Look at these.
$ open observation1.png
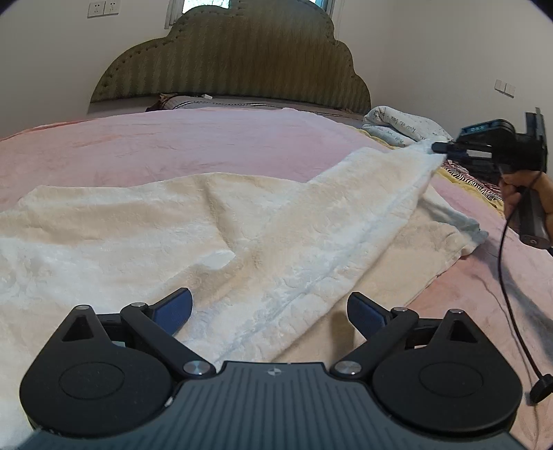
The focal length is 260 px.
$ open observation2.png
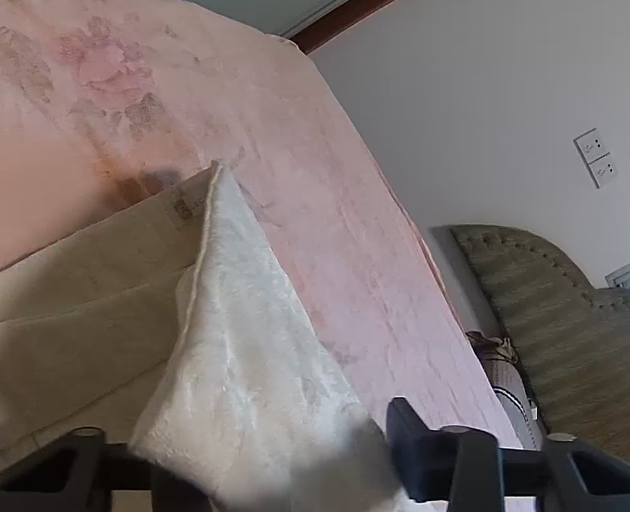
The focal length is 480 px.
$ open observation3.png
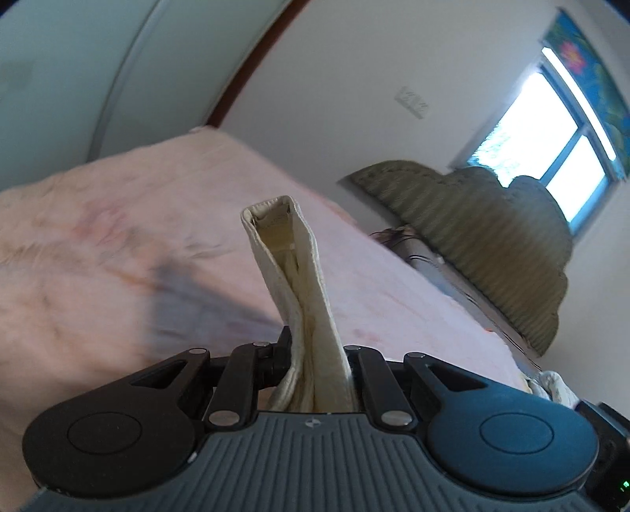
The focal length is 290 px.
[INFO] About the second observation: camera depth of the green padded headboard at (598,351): 135.7 centimetres
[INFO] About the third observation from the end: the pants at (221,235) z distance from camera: 19.4 centimetres
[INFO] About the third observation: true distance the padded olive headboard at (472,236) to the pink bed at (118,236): 167.4 centimetres
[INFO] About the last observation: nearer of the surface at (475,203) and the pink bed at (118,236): the pink bed at (118,236)
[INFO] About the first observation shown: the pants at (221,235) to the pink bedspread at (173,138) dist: 30.2 centimetres
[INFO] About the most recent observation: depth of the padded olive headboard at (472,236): 149.4 centimetres
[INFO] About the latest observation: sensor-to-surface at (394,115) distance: 129.9 centimetres
